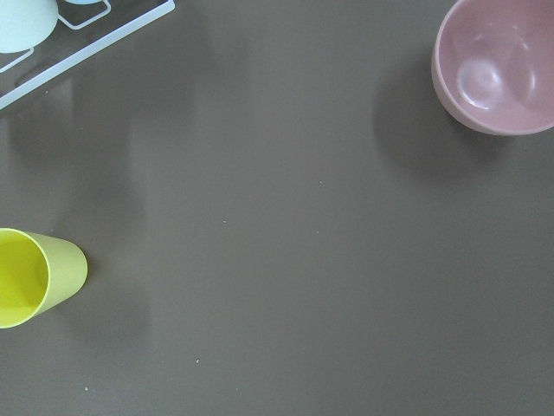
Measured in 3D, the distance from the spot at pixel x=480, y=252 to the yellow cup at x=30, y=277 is 0.432 m.
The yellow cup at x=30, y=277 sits 0.383 m from the camera.
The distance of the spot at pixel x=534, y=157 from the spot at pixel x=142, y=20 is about 0.411 m.
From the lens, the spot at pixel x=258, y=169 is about 0.395 m away.
